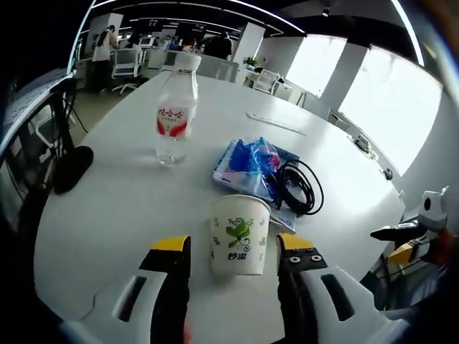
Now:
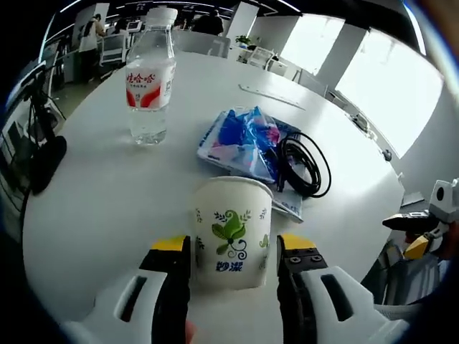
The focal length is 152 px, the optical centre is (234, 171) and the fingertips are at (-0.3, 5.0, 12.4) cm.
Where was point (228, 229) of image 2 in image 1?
[238, 230]
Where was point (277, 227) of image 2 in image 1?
[273, 237]
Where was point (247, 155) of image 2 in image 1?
[252, 179]
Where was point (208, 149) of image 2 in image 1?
[221, 173]
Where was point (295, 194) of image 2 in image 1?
[291, 212]
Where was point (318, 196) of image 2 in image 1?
[310, 213]
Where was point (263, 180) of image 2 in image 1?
[264, 199]
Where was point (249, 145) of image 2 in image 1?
[254, 171]
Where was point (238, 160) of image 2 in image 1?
[245, 183]
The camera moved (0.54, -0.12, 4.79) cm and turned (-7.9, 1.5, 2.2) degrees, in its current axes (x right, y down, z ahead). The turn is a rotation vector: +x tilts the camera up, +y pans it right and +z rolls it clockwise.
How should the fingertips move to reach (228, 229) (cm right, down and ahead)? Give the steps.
Match in image 1: (238, 230)
Lens distortion: small
Corrected for the turn = (238, 230) rotated by (7.9, -1.5, -2.2) degrees = (236, 207)
Shift in y = 207 - 229 = -22 px
Pixels from centre = 207 - 171 = 36 px
Depth = (focal length × move down - pixels from centre × move ahead) / shift = (152 × (-0.12) - 36 × 4.79) / (-22) = (-18.24 - 172.44) / (-22) = -190.68 / (-22) = 8.7 cm
Right of the camera ≈ -0.3 cm
Down from the camera ≈ 3.5 cm
From the fingertips = (right, down, depth) - fingertips = (-0.3, 3.5, 8.7) - (-0.3, 5.0, 12.4) = (0.0, -1.5, -3.7) cm
Between the fingers? maybe
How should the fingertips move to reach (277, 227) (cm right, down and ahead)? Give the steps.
Match in image 1: (273, 237)
Lens distortion: too large to triangulate
Estimated depth ≈ 16.8 cm
Right of the camera ≈ 5.2 cm
Down from the camera ≈ 6.8 cm
From the fingertips = (right, down, depth) - fingertips = (5.2, 6.8, 16.8) - (-0.3, 5.0, 12.4) = (5.5, 1.8, 4.4) cm
Between the fingers? no
